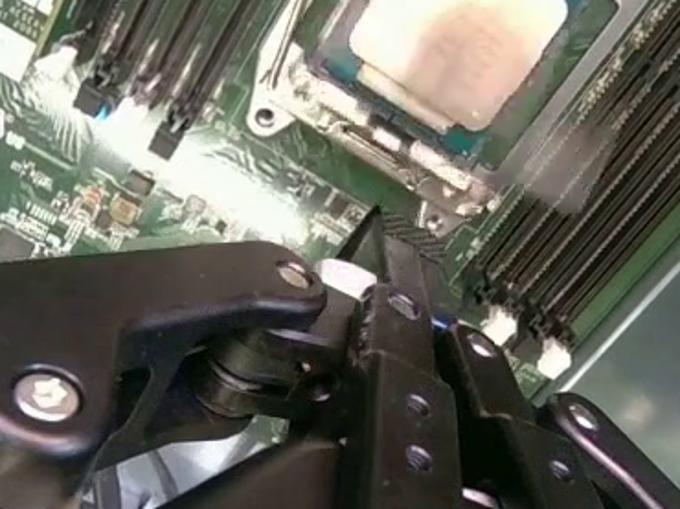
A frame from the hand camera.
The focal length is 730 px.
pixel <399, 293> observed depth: 13.9 cm
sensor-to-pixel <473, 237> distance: 21.6 cm
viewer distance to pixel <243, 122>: 20.3 cm
